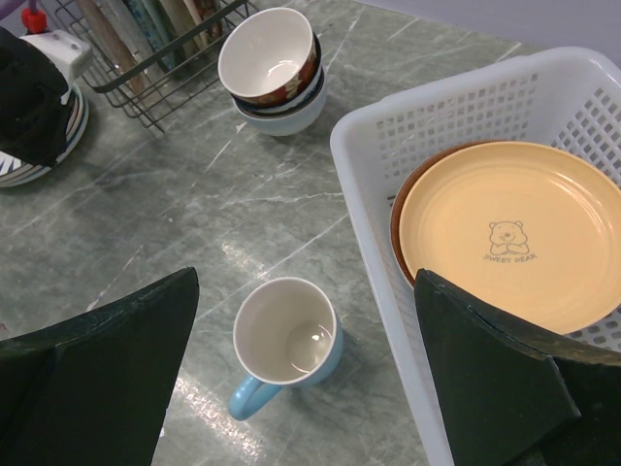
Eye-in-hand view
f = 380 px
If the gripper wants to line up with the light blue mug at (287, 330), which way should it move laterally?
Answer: left
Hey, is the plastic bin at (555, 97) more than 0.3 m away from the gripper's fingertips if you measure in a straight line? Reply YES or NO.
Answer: YES
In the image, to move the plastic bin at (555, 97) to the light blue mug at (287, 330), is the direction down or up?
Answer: down
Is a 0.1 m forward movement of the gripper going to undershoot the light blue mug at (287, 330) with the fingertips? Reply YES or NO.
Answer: NO
